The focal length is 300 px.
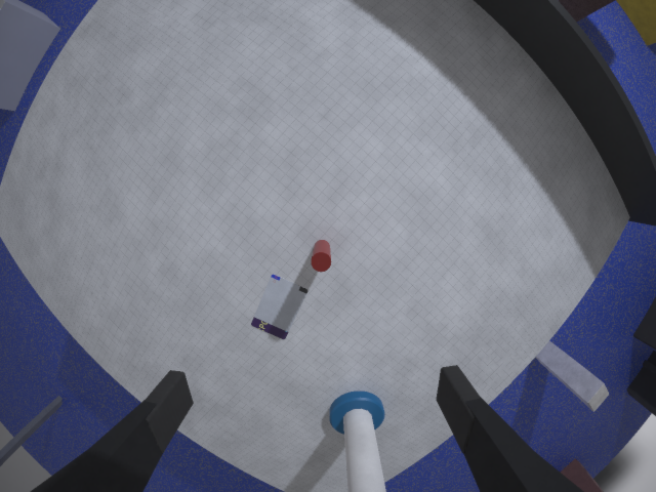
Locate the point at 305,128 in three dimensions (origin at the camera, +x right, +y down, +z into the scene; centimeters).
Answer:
(-2.8, -15.0, 36.3)

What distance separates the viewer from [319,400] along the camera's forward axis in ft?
1.437

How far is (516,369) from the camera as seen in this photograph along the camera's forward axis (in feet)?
1.430

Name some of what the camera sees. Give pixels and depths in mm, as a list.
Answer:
- cylinder (321,256): 312 mm
- card (279,306): 406 mm

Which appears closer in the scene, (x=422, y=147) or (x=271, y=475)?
(x=422, y=147)

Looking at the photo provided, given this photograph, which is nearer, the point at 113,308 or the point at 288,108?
the point at 288,108

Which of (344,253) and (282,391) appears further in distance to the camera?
(282,391)

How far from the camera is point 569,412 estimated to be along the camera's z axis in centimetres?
150.1

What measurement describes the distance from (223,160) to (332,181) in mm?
147

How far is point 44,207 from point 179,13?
0.413 m

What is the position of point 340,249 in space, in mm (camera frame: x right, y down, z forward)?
(17, 5, 392)

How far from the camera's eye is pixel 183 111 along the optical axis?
1.162 ft

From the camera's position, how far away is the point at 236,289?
15.81 inches

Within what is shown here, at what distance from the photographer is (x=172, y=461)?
1.527 metres

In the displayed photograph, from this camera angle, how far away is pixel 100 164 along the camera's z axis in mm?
364

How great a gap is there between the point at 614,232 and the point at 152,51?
0.864 meters

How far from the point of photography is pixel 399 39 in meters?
0.338

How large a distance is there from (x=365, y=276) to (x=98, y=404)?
7.258 feet
